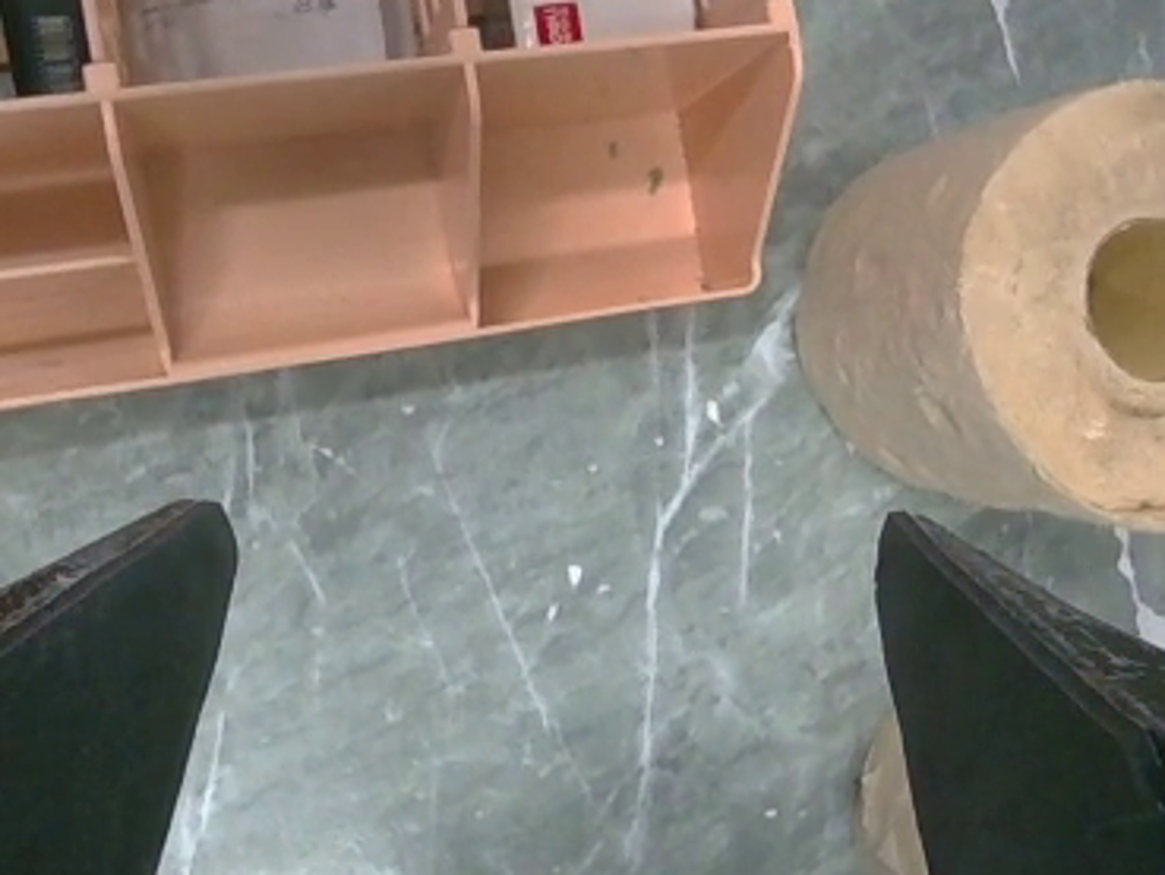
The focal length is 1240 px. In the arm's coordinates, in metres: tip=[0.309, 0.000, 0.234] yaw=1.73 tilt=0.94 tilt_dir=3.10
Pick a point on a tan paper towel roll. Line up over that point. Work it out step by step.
Tan paper towel roll: at (1052, 323)
Going straight down, the gripper lands at: (416, 486)
Error right in the picture ~ 0.144 m
Error up in the picture ~ 0.042 m
Picture right, in the arm's axes = (cos(yaw), sin(yaw)) = (cos(1.73), sin(1.73)) = (-0.159, 0.987)
Picture up, in the arm's axes = (-sin(yaw), cos(yaw)) = (-0.987, -0.159)
Move = error right * picture right + error up * picture up = 0.144 * (-0.159, 0.987) + 0.042 * (-0.987, -0.159) = (-0.064, 0.135) m
Target = tip + move = (0.309, 0.000) + (-0.064, 0.135) = (0.245, 0.135) m
Length of the move = sqrt((-0.064)**2 + 0.135**2) = 0.149 m
Already lined up (within 0.02 m)? 0.149 >= 0.02, so no
